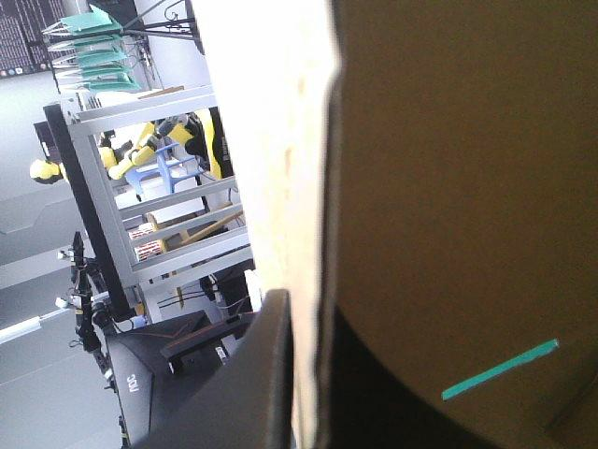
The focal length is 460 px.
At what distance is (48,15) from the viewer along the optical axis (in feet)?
8.950

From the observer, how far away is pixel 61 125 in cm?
99.7

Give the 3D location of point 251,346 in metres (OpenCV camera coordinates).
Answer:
(-0.008, 0.028, 0.088)

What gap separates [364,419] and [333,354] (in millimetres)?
20

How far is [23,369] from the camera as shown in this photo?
2552 millimetres

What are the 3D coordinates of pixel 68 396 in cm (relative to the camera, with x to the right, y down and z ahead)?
(-120.6, 103.7, 248.7)

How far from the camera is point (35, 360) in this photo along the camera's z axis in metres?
2.579

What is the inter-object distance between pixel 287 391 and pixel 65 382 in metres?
2.901

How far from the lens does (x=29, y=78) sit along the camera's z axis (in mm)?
2688

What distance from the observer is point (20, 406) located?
2.440m

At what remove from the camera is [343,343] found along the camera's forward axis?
8.8cm

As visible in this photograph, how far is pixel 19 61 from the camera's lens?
8.772ft

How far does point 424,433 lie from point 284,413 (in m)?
0.022

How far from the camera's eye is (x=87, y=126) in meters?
1.029

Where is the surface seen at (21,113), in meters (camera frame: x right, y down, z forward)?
(-1.562, -0.503, 2.670)
